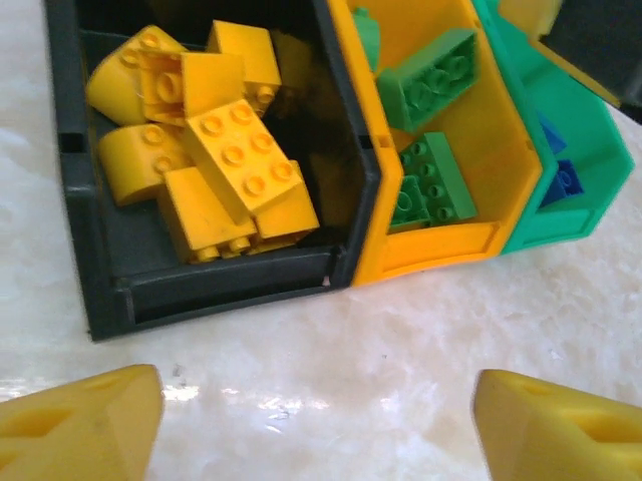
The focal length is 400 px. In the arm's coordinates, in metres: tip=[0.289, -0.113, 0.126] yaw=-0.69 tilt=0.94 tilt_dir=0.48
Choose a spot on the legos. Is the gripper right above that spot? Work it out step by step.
Legos: at (241, 165)
Going straight down, the gripper lands at: (204, 394)
Offset right in the picture: about -0.006 m, ignoring height (the point only appears right of the landing spot because of the viewpoint)
Offset up in the picture: about 0.092 m
Picture right, in the arm's axes = (cos(yaw), sin(yaw)) = (cos(-0.69), sin(-0.69)) = (0.771, -0.637)
Picture up, in the arm's axes = (-sin(yaw), cos(yaw)) = (0.637, 0.771)
Move = offset right * picture right + offset up * picture up = -0.006 * (0.771, -0.637) + 0.092 * (0.637, 0.771) = (0.054, 0.075) m
Goal = tip + move = (0.289, -0.113) + (0.054, 0.075) = (0.343, -0.038) m
Length of the move = sqrt(0.054^2 + 0.075^2) = 0.092 m
Lined up (within 0.02 m)? 0.092 >= 0.02, so no
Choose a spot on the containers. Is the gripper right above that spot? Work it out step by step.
Containers: at (100, 291)
Going straight down, the gripper lands at: (204, 394)
Offset right in the picture: about -0.051 m
Offset up in the picture: about 0.033 m
Picture right, in the arm's axes = (cos(yaw), sin(yaw)) = (cos(-0.69), sin(-0.69)) = (0.771, -0.637)
Picture up, in the arm's axes = (-sin(yaw), cos(yaw)) = (0.637, 0.771)
Move = offset right * picture right + offset up * picture up = -0.051 * (0.771, -0.637) + 0.033 * (0.637, 0.771) = (-0.018, 0.058) m
Goal = tip + move = (0.289, -0.113) + (-0.018, 0.058) = (0.271, -0.055) m
Length of the move = sqrt((-0.018)^2 + 0.058^2) = 0.061 m
Lined up (within 0.02 m)? 0.061 >= 0.02, so no
